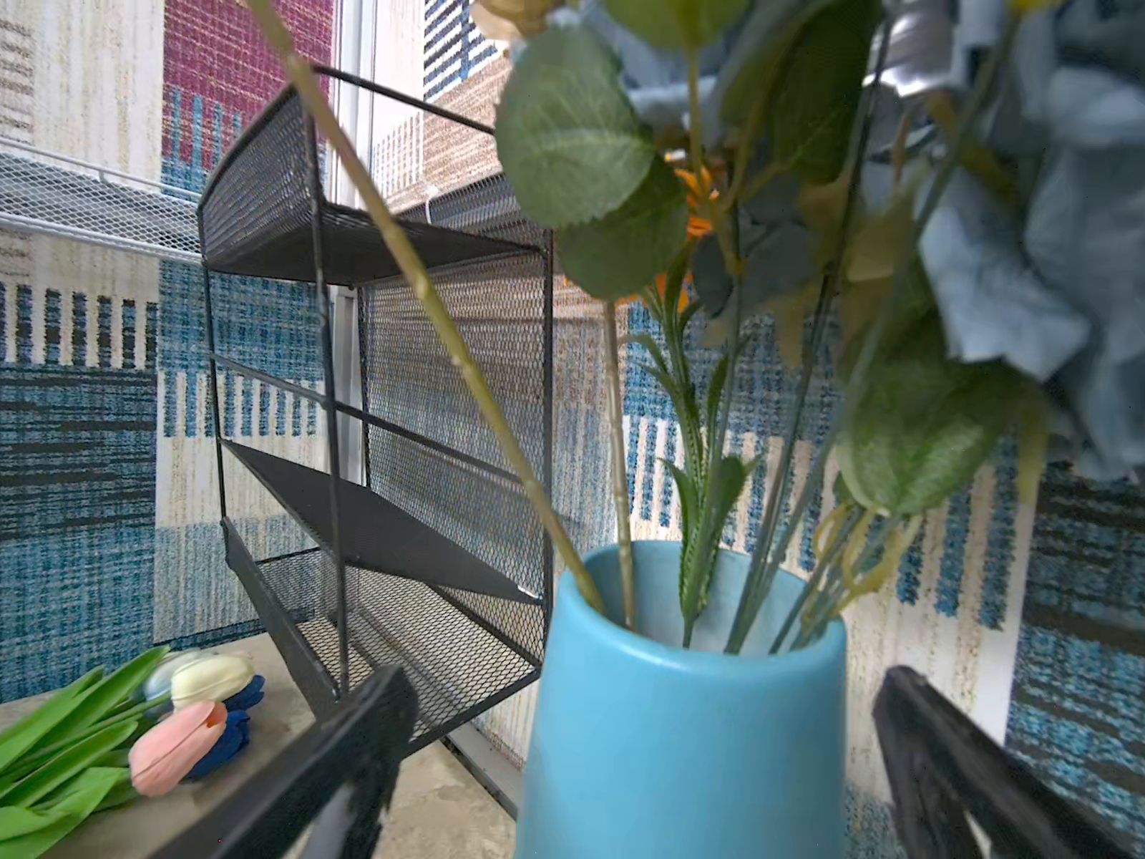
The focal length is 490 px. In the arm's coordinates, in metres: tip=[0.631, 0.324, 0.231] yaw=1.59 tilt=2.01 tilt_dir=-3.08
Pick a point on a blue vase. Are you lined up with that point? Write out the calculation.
Blue vase: at (688, 746)
Where the gripper would land, going straight down: (639, 700)
Error right in the picture ≈ 0.009 m
Error up in the picture ≈ -0.006 m
Picture right, in the arm's axes = (cos(yaw), sin(yaw)) = (cos(1.59), sin(1.59)) = (-0.019, 1.000)
Picture up, in the arm's axes = (-sin(yaw), cos(yaw)) = (-1.000, -0.019)
Move = error right × picture right + error up × picture up = 0.009 × (-0.019, 1.000) + (-0.006) × (-1.000, -0.019) = (0.006, 0.009) m
New position = tip + move = (0.631, 0.324) + (0.006, 0.009) = (0.637, 0.333) m
Length of the move = √(0.006² + 0.009²) = 0.011 m
Lined up (within 0.02 m)? 0.011 < 0.02, so yes
